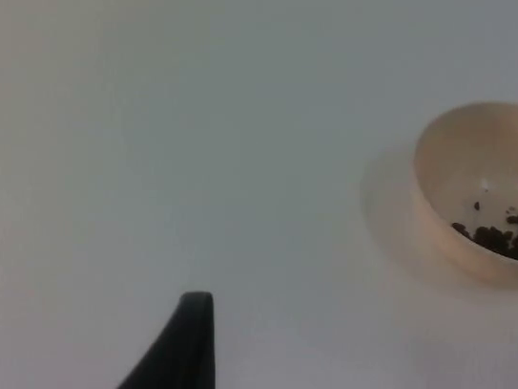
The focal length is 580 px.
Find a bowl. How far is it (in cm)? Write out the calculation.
Pixel: (471, 157)
Endpoints: (472, 104), (472, 272)
Span in pixels = 272 − 104 = 168 px
Physical span ≈ 13.0 cm
Distance = focal length × physical span ÷ span in pixels = 580 × 13.0 ÷ 168 = 44.9 cm
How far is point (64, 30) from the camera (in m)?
0.64
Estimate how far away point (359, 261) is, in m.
0.45
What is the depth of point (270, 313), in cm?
42.2
